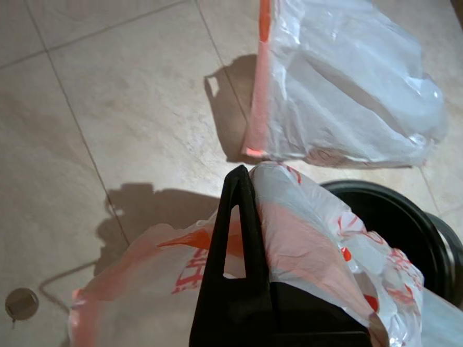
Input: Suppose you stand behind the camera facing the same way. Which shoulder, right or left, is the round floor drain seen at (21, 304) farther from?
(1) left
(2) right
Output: 2
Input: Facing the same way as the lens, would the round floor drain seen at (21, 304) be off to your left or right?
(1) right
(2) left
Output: 2
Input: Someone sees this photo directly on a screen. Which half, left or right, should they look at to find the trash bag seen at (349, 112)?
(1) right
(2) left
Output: 1
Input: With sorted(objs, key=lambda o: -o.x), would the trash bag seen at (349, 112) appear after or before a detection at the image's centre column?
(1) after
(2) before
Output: 2
